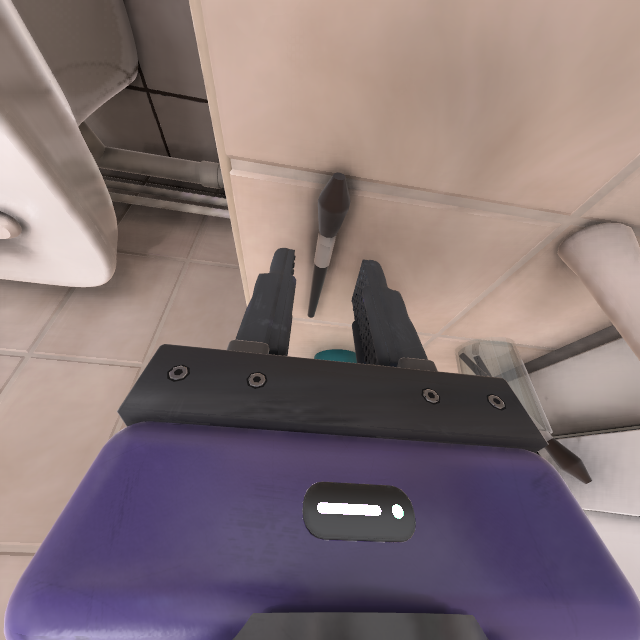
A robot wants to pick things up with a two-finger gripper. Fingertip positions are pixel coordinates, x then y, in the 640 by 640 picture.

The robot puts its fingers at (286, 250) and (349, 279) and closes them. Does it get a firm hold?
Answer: Yes

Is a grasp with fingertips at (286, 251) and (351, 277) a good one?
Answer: Yes

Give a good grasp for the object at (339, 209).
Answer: [[297, 260], [341, 267]]

